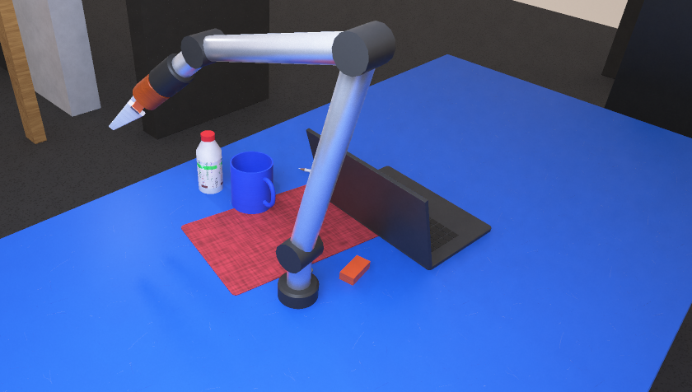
Operator: What's the depth to the bottle located at x=209, y=164?
[A] 58.7 centimeters
[B] 260.3 centimeters
[C] 27.9 centimeters
[D] 123.6 centimeters
Robot: [D]
Operator: What's the z-distance of the block located at x=354, y=270 from the camera?
[A] 108.0 centimeters
[B] 199.2 centimeters
Robot: [A]
Operator: Let me know the depth of the point at x=239, y=76.
[A] 509.1 centimeters
[B] 906.4 centimeters
[C] 286.0 centimeters
[D] 160.6 centimeters
Robot: [C]
Operator: Tell me which of the mug located at x=252, y=186 and the point at x=372, y=60 sits nearer to the lens.
[A] the mug located at x=252, y=186
[B] the point at x=372, y=60
Robot: [B]
Operator: Please tell me the depth of the laptop located at x=403, y=211 as seen from the camera.
[A] 202.6 centimeters
[B] 105.0 centimeters
Robot: [B]
